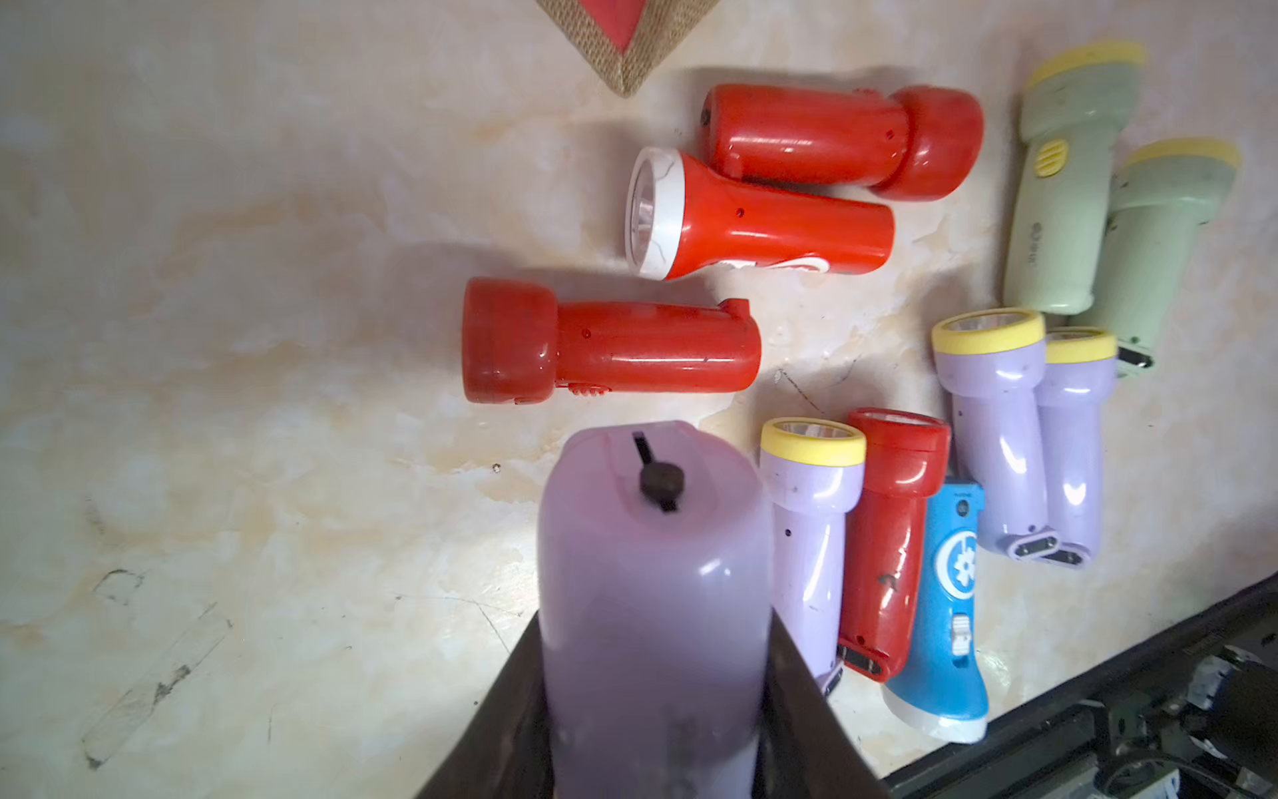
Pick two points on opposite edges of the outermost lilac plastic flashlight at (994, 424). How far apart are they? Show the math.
Physical size ≈ 12.1 cm
Edge pixels: (987, 311), (1002, 554)
Size in the image = √((1002 - 987)² + (554 - 311)²) = 243 px
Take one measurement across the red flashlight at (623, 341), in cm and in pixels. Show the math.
Physical size ≈ 11.7 cm
Edge pixels: (462, 339), (760, 344)
Size in the image = √((760 - 462)² + (344 - 339)²) = 298 px
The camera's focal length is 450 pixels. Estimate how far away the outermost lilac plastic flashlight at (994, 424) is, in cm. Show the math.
Distance from the camera = focal length × physical size / size in the image = 450 × 12.1 / 243 = 22.4 cm
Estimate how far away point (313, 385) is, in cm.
18.0
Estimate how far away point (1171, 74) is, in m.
0.284
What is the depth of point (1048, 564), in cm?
28.6
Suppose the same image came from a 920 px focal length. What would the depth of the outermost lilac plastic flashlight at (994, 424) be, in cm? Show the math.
Distance from the camera = focal length × physical size / size in the image = 920 × 12.1 / 243 = 45.8 cm
